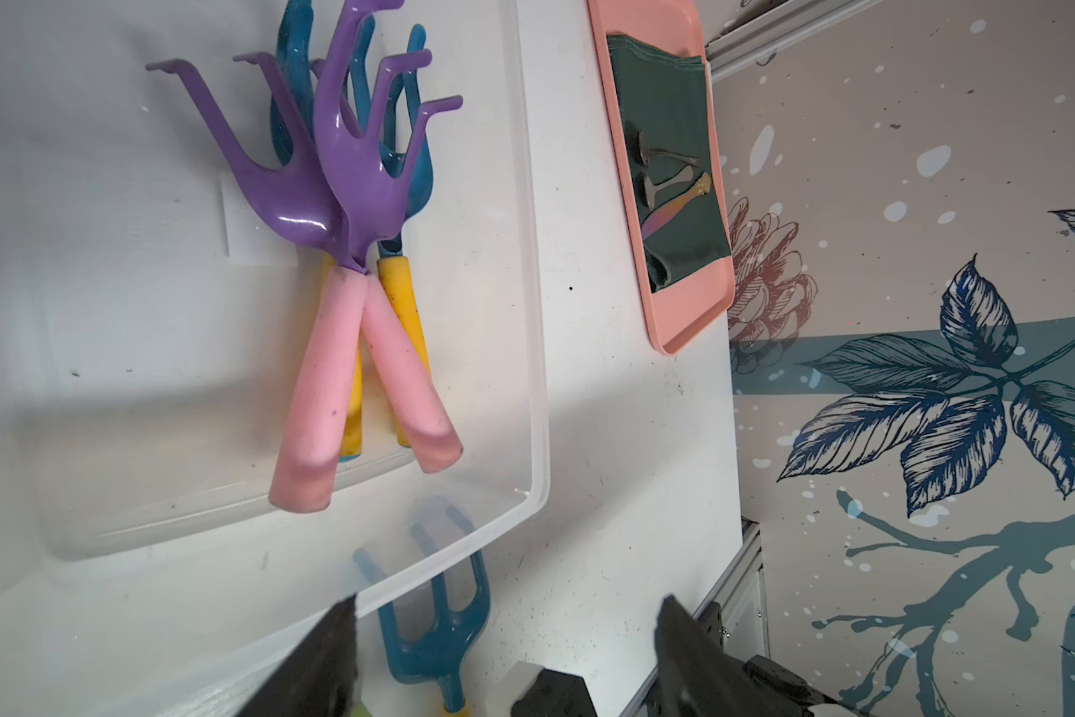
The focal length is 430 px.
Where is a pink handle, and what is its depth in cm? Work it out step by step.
Location: (304, 479)
Edges: (296, 384), (349, 397)
Apparent span = √((349 − 296)² + (397 − 384)²) = 55 px
Actual span ≈ 2.3 cm
Depth = focal length × actual span / apparent span = 430 × 2.3 / 55 = 18.0 cm
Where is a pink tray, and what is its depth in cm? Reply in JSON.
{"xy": [682, 309], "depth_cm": 54.5}
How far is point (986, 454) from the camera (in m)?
0.55
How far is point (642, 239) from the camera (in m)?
0.45
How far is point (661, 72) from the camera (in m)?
0.49
